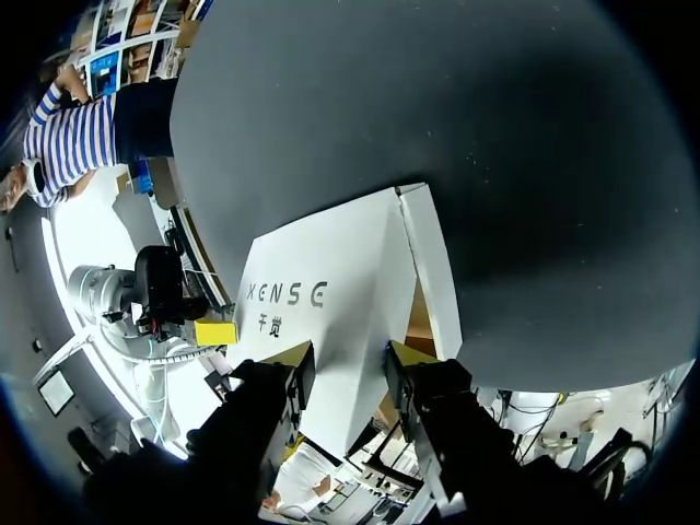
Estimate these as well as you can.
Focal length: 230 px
- Depth to the lid located at [328, 296], please. Measure in mm.
- 134 millimetres.
- depth from camera for pixel [536, 265]
Measure in mm.
- 116 millimetres.
- How far is pixel [435, 109] from where the picture was taken, in mm?
- 115 millimetres.
- How far back from the lens is pixel [527, 302], in mm?
- 129 millimetres.
- Find the distance between pixel [299, 158] and the camera. Measure in mm.
- 204 millimetres.
- In the actual world, pixel [357, 237] is how far from the lid located at [328, 296], in mm?
- 38 millimetres.
